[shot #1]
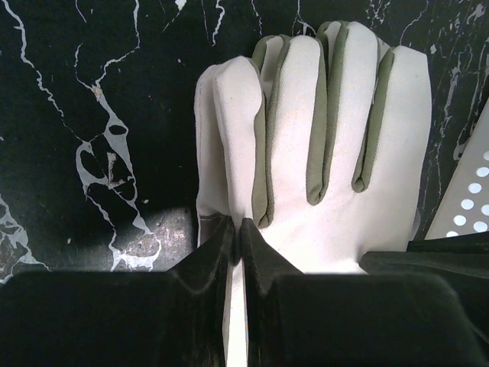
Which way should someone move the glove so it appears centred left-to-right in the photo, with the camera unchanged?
Left
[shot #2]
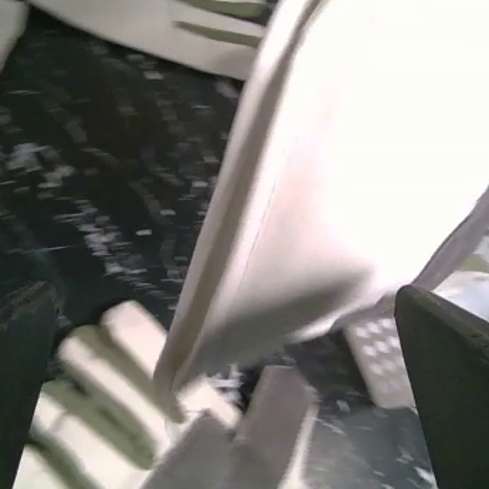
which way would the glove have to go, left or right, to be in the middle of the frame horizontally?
Right
